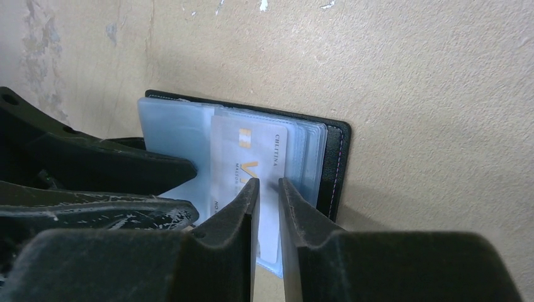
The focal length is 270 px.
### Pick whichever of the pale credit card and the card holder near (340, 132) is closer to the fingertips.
pale credit card

